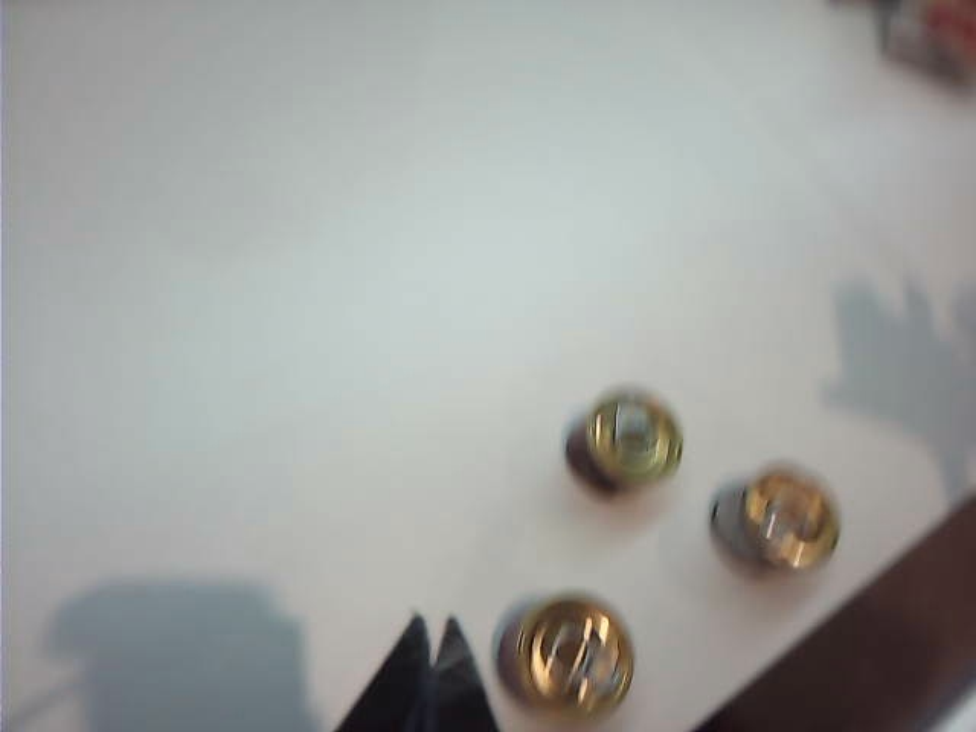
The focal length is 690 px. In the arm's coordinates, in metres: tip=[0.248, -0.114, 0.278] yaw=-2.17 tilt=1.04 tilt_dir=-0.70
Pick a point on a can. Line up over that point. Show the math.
Can: pixel (565, 647)
Spot straight below the gripper: (372, 728)
Error right in the image ≈ 0.081 m
Error up in the image ≈ 0.034 m
Image right, in the arm's axes = (cos(yaw), sin(yaw)) = (cos(-2.17), sin(-2.17)) = (-0.564, -0.826)
Image up, in the arm's axes = (-sin(yaw), cos(yaw)) = (0.826, -0.564)
Move = error right × image right + error up × image up = 0.081 × (-0.564, -0.826) + 0.034 × (0.826, -0.564) = (-0.018, -0.086) m
Goal = tip + move = (0.248, -0.114) + (-0.018, -0.086) = (0.230, -0.200) m
Length of the move = √((-0.018)² + (-0.086)²) = 0.088 m
Lined up already (within 0.02 m)? 0.088 ≥ 0.02, so no
